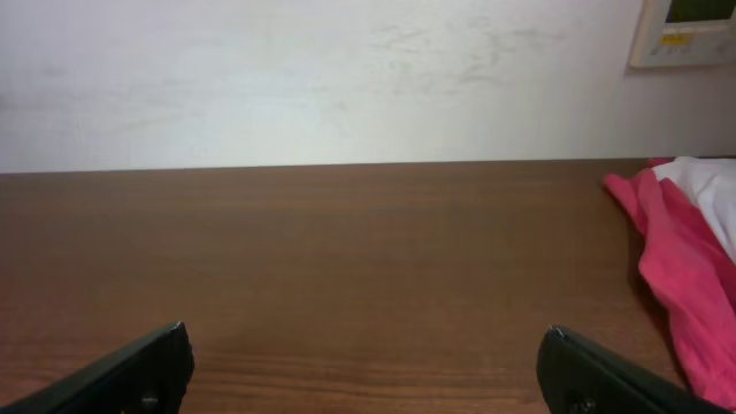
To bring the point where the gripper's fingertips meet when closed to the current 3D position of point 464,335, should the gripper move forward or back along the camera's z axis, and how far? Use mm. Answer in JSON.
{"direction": "forward", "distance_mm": 213}

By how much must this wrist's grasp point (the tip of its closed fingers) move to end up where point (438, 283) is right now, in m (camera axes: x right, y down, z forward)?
(0.073, 0.041, 0.270)

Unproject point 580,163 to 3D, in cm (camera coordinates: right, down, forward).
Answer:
(34.2, -6.6, 58.8)

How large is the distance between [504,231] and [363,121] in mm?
284

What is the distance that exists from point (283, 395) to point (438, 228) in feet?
0.85

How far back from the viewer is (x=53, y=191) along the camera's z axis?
0.61m

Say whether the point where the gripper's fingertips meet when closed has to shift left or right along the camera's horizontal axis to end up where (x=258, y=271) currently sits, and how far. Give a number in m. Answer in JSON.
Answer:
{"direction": "left", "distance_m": 0.113}

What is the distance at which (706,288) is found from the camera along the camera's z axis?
0.31 meters

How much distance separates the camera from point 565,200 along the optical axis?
49.0 cm

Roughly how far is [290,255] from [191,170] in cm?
34.1

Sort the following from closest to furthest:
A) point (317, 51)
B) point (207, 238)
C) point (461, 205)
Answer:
point (207, 238) → point (461, 205) → point (317, 51)

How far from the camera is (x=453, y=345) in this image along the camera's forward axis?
299mm

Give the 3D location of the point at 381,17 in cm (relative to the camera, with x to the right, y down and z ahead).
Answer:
(2.3, -26.5, 52.4)

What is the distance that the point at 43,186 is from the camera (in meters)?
0.63

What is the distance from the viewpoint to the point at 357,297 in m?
0.35

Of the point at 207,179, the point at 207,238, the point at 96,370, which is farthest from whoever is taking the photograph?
the point at 207,179

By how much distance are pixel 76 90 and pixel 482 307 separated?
0.69 metres

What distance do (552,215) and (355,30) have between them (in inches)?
14.49

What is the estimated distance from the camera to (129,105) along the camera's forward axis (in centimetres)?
60.7

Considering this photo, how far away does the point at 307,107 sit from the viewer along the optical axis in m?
0.59

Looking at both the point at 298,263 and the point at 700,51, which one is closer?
the point at 298,263

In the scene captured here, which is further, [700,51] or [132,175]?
[132,175]

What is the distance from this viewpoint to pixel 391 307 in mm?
340

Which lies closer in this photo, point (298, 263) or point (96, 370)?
point (96, 370)

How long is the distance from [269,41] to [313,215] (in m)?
0.27

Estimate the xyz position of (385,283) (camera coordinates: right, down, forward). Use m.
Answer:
(0.021, 0.077, 0.369)

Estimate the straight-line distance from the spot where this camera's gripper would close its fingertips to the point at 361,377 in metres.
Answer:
0.21
